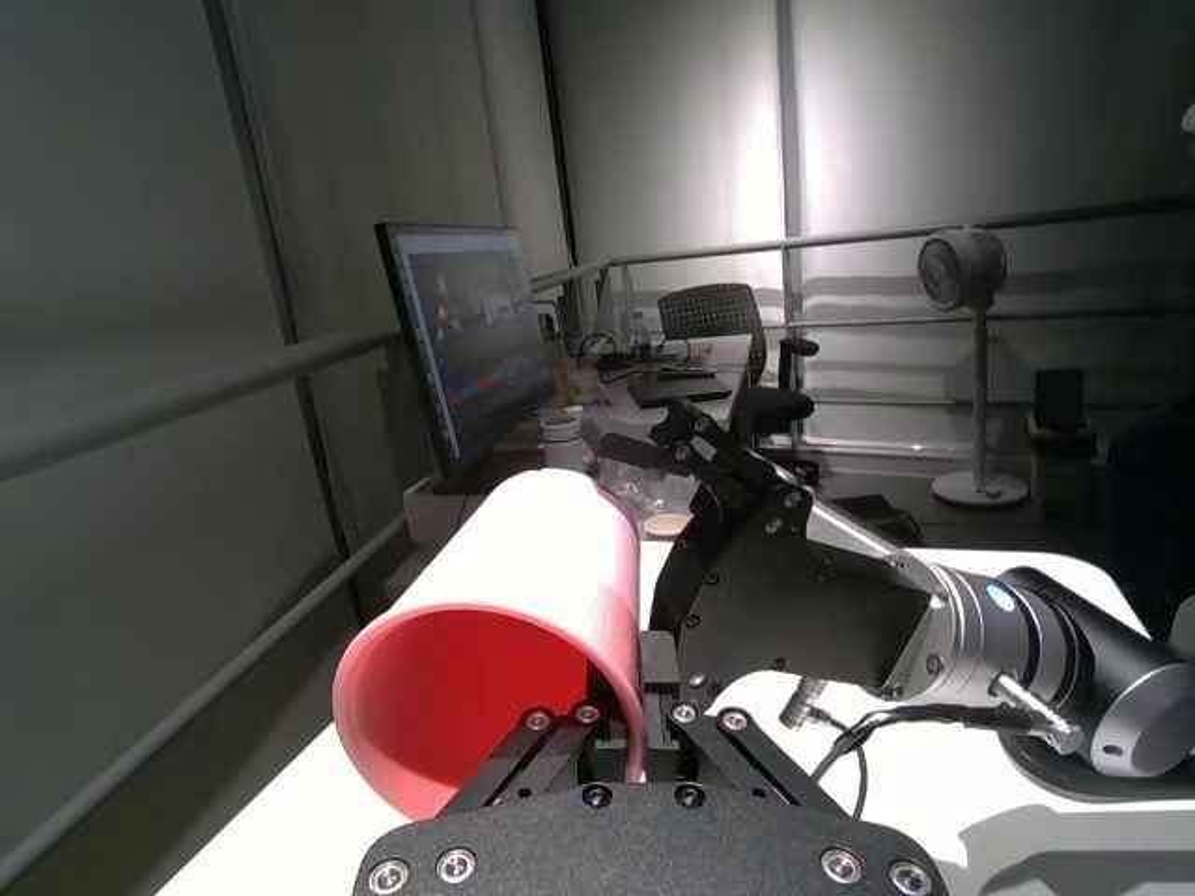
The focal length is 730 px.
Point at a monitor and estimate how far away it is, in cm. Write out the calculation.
Location: (467, 336)
Edges: (446, 228), (500, 436)
Span in the image = √((500 − 446)² + (436 − 228)²) = 215 px
Physical span ≈ 36.3 cm
Depth = focal length × physical span / span in the image = 730 × 36.3 / 215 = 123.3 cm
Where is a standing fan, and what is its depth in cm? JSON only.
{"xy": [962, 271], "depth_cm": 241.3}
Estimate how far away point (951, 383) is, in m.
3.058
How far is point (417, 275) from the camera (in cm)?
106.2
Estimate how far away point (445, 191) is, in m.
2.128
